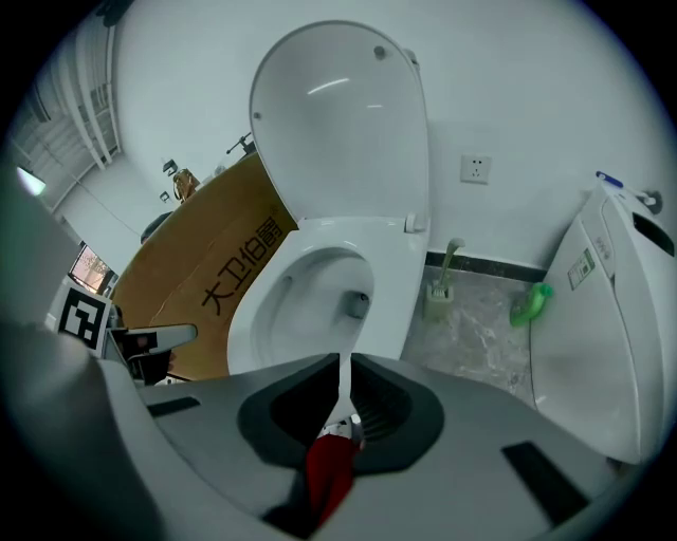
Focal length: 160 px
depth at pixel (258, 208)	0.44 m
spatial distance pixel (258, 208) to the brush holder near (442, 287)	0.67 m
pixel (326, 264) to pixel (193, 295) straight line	0.37 m
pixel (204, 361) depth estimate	0.34 m
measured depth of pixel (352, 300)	0.52 m
